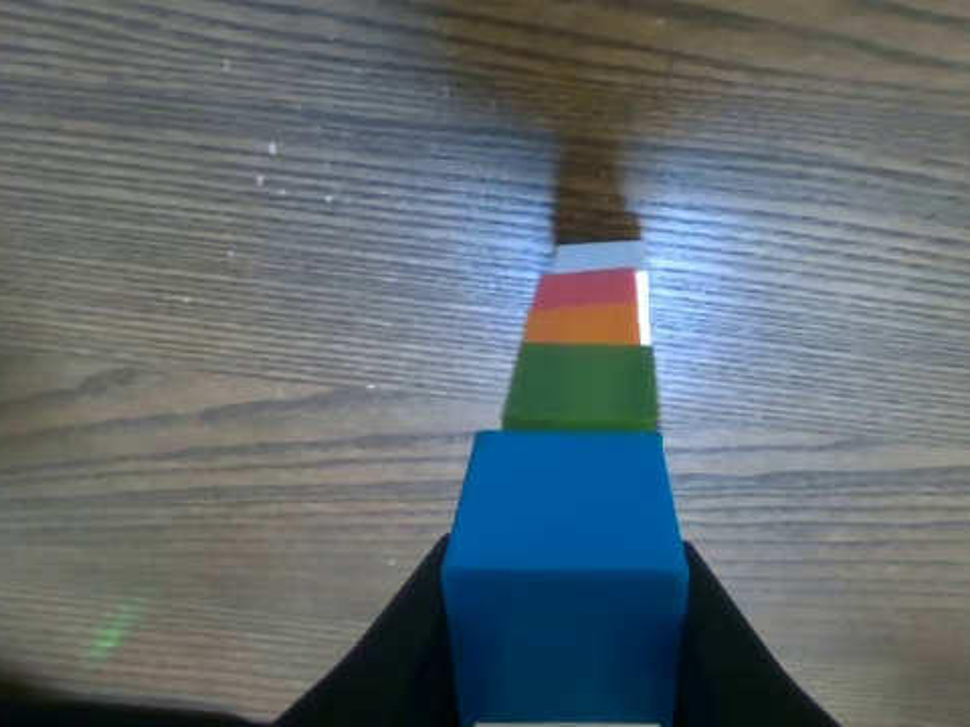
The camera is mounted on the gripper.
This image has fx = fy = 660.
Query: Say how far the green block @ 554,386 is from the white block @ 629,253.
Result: 8.8cm
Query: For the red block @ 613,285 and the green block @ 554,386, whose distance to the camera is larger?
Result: The red block
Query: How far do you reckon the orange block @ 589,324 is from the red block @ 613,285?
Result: 2.2cm
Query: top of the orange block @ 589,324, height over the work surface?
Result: 7.9cm
